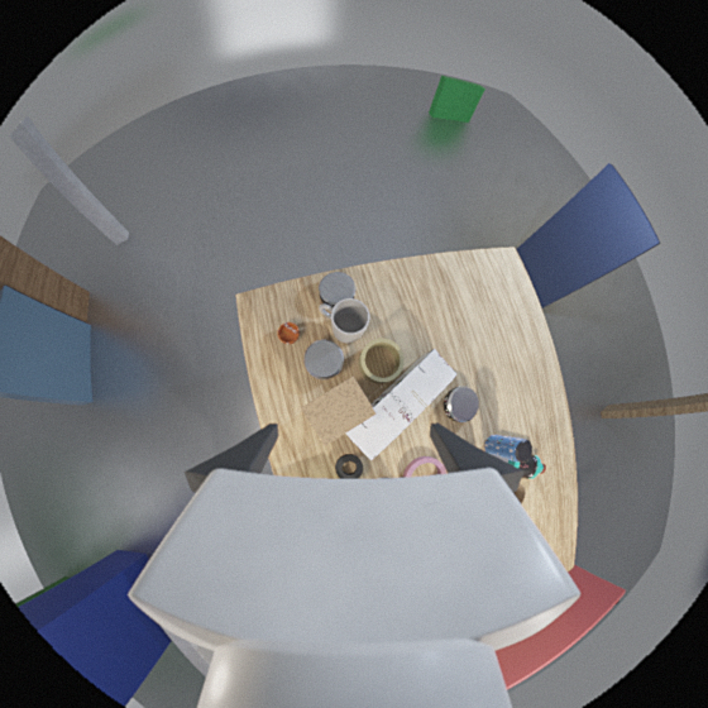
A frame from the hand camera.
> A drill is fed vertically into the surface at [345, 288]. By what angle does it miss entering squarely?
1 degree
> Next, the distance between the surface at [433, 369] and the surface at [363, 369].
14 centimeters
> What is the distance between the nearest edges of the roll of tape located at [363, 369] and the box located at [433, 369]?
1 centimeter
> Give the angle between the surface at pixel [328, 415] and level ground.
0 degrees
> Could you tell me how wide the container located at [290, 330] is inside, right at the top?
4 centimeters
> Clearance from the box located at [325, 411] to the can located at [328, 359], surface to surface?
3 centimeters
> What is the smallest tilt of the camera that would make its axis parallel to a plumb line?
12 degrees
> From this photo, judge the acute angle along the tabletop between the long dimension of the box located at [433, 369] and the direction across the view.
42 degrees
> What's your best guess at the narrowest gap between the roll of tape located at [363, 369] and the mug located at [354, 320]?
2 centimeters
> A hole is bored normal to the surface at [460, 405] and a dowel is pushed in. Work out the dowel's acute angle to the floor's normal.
0 degrees
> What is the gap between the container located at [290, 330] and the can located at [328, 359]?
3 centimeters
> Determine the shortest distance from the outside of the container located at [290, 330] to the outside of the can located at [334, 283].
8 centimeters
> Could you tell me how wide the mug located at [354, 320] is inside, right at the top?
7 centimeters
